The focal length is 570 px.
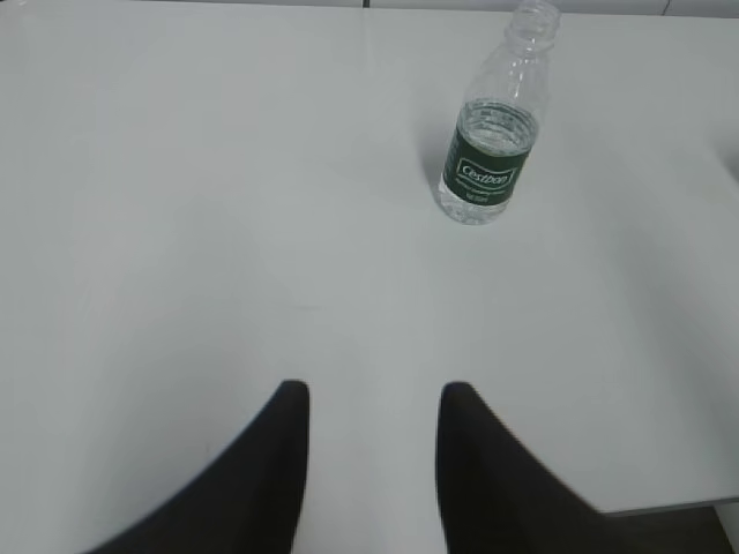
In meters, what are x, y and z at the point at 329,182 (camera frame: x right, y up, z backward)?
(-0.034, 0.064, -0.484)

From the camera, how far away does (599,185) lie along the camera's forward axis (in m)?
0.51

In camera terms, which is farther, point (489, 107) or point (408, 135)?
point (408, 135)

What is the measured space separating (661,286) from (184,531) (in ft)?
1.47

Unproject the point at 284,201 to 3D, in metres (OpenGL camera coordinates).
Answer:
(-0.070, 0.047, -0.466)

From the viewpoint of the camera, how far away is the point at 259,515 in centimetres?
7.2

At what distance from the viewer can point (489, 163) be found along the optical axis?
16.00 inches

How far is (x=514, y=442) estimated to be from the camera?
0.309 ft

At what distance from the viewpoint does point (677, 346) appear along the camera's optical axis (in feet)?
1.34

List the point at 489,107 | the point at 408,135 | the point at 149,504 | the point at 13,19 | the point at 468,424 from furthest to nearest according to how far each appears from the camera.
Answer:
the point at 13,19, the point at 408,135, the point at 489,107, the point at 149,504, the point at 468,424

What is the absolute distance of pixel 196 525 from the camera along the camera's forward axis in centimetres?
6.9

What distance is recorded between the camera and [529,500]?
7.7cm

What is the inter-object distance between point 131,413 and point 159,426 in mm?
20

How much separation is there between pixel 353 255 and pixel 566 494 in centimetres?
35.9

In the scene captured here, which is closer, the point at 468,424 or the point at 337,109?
the point at 468,424

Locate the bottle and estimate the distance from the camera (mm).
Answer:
[492,137], 400 mm

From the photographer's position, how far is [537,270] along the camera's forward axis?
17.40 inches

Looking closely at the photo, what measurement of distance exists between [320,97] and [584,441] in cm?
38.6
